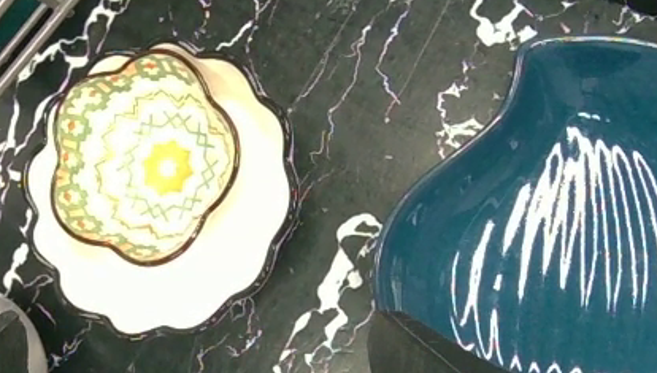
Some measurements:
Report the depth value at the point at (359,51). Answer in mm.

343

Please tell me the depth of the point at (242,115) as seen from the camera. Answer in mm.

302

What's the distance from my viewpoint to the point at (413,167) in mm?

331

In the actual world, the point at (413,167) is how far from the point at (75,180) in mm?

163

